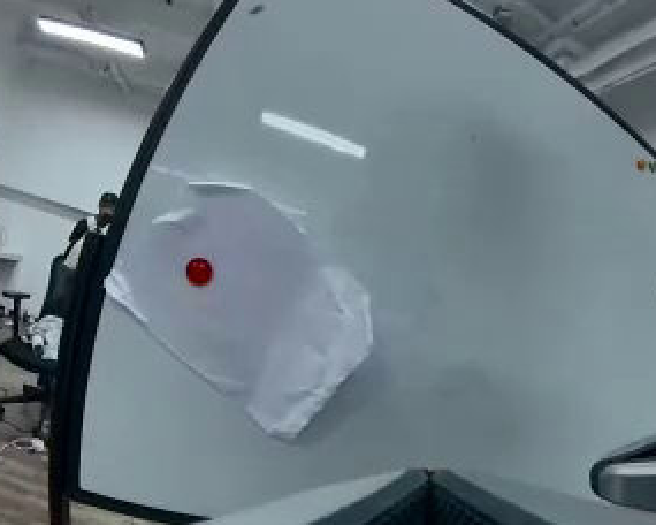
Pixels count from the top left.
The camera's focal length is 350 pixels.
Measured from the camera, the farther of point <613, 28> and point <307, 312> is point <613, 28>.
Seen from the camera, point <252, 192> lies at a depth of 17.0 inches.
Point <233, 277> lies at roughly 17.0 inches from the camera.
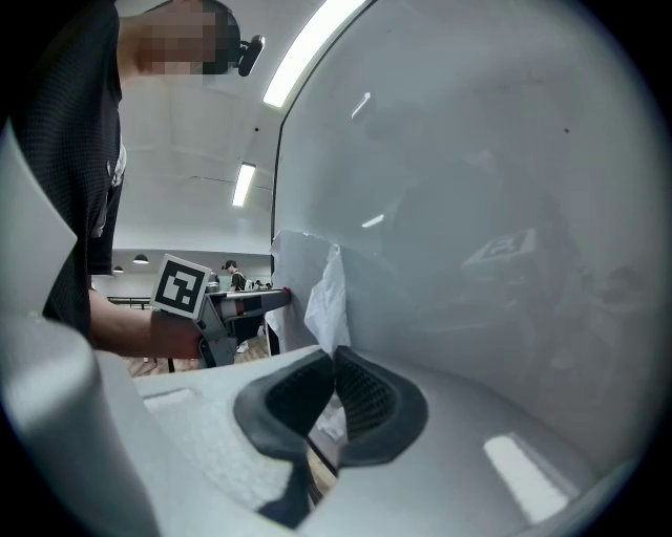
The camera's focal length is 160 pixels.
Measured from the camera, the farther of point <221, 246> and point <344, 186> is point <221, 246>.
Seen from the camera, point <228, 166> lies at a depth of 96.1 inches.
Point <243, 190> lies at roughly 92.5 inches from the camera.
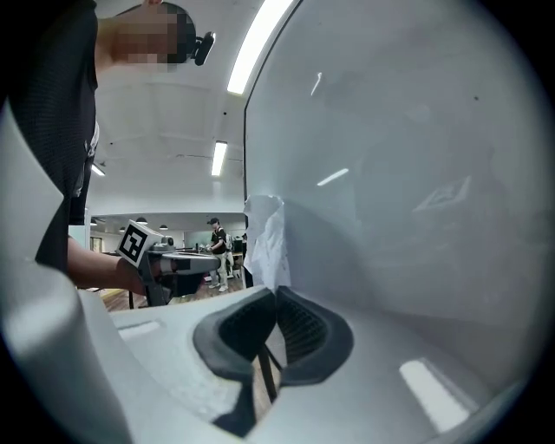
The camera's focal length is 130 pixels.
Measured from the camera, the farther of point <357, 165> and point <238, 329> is point <357, 165>.
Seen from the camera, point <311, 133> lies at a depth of 5.1 inches.
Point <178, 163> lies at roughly 120.4 inches from the camera.
